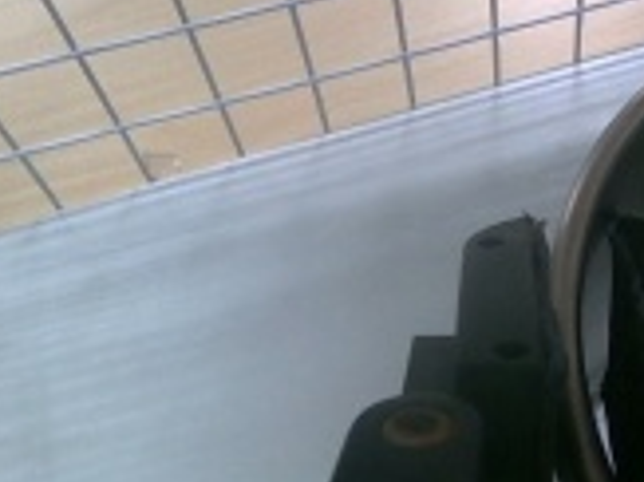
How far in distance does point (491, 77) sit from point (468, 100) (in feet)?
0.079

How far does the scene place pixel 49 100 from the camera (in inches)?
11.39

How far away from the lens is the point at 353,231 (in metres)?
0.221

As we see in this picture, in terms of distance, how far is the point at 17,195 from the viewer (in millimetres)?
268

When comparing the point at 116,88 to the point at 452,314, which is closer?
the point at 452,314

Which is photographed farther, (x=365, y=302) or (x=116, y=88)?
(x=116, y=88)

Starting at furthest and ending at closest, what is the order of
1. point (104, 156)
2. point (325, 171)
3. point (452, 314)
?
point (104, 156) > point (325, 171) > point (452, 314)

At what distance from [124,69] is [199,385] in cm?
12.9

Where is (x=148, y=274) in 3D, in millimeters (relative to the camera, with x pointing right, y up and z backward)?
(-41, -8, -226)

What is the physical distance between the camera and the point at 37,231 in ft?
0.788

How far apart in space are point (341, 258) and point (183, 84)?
98 millimetres

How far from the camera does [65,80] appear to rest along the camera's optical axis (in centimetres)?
29.4

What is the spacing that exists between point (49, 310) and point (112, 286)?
1.6 centimetres

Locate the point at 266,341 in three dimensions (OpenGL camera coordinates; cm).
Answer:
(-1.2, -2.4, -20.8)

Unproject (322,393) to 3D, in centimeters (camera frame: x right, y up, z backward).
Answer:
(0.1, -3.4, -19.8)

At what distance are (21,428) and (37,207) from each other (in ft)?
0.251

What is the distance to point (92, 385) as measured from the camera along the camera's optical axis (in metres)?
0.211

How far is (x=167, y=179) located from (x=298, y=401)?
0.252 ft

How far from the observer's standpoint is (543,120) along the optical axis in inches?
9.06

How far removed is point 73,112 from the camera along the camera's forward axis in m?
0.284

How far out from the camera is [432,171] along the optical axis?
0.744ft

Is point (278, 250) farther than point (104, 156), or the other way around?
point (104, 156)

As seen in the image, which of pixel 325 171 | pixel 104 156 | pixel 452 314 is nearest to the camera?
pixel 452 314
